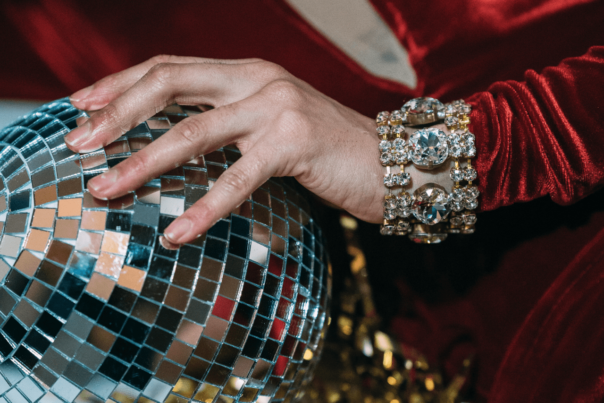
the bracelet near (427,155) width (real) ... 39 mm.
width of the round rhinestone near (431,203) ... 18 mm.
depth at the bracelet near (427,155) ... 217 mm.
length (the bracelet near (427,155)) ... 64 mm.
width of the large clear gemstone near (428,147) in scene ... 17 mm.
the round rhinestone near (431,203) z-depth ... 221 mm.
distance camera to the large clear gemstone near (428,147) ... 216 mm.
